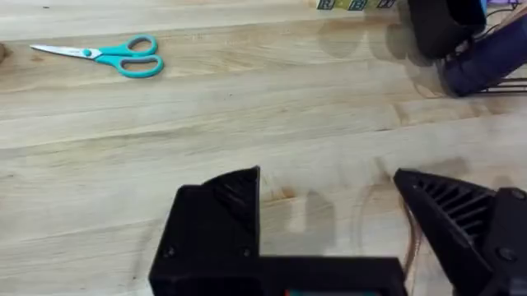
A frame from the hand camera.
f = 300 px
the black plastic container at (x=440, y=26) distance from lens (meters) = 0.463
